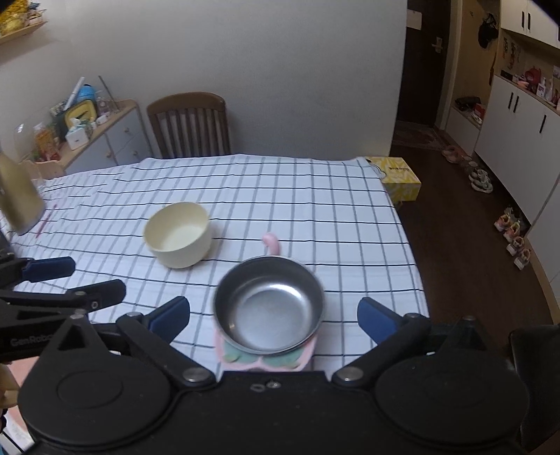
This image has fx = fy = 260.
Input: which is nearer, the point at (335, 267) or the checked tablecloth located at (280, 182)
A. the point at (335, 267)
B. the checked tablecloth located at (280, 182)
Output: A
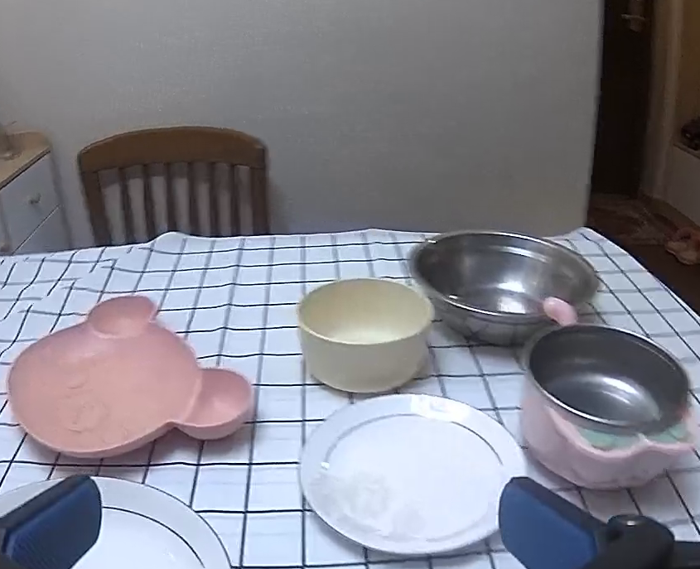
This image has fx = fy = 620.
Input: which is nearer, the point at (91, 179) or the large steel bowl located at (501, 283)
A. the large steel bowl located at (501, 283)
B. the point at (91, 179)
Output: A
